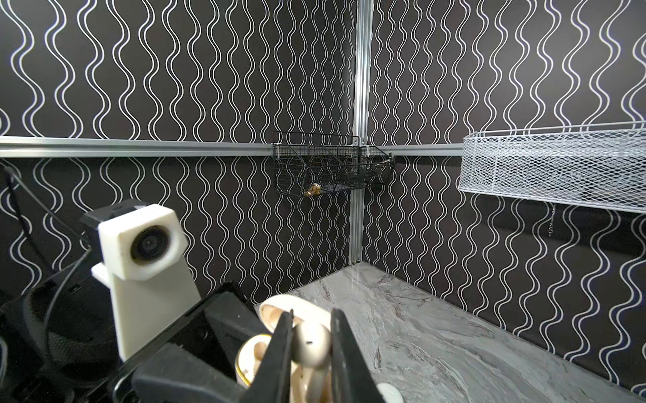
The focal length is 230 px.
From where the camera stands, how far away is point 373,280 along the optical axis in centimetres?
72.1

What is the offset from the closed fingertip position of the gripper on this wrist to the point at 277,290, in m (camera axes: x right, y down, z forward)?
(-0.106, 0.233, 0.624)

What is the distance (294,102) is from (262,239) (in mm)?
388

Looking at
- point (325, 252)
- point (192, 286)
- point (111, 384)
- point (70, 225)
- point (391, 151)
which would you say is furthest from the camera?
point (325, 252)

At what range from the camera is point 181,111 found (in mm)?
491

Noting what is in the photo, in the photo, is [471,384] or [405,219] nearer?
[471,384]

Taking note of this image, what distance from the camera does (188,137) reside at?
507 mm

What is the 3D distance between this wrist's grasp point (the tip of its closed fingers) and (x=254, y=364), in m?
0.032

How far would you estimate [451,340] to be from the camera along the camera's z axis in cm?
49.1

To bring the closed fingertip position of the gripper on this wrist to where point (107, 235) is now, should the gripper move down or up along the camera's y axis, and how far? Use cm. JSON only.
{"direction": "up", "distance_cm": 3.1}

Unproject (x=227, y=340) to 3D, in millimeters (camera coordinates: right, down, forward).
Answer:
(-53, 85, 142)

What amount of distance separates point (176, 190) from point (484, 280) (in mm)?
783

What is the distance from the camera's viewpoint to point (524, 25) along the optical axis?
48.9cm

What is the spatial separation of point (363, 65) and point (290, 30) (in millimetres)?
296

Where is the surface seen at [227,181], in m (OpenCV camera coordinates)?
(-0.213, -0.034, 0.575)

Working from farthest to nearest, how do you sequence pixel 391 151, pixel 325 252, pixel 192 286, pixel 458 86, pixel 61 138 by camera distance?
1. pixel 325 252
2. pixel 391 151
3. pixel 458 86
4. pixel 61 138
5. pixel 192 286

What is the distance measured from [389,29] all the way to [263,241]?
29.57 inches

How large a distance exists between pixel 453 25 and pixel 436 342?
73.3 cm

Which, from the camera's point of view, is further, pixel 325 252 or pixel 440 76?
pixel 325 252

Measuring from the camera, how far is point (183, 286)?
0.158 meters

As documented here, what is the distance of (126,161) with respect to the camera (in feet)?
1.468

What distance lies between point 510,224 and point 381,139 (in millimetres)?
426

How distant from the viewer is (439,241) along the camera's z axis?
0.665m

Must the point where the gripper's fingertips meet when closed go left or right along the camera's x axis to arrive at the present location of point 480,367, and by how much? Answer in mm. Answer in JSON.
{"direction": "right", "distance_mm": 323}

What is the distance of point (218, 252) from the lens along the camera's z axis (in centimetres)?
58.5

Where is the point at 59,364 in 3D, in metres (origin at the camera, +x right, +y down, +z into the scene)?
(-0.186, 0.117, 0.166)

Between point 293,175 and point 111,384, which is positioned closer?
point 111,384
